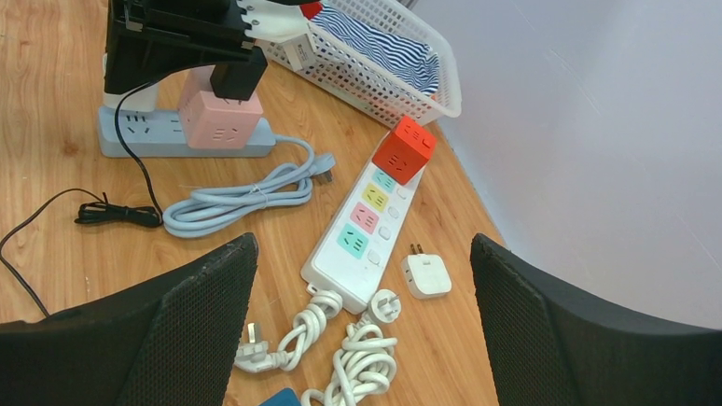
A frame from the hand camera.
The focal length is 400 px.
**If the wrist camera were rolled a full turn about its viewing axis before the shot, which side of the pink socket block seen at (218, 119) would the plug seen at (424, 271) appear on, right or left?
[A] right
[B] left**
A

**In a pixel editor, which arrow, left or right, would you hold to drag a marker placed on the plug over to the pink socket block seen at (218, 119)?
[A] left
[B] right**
A

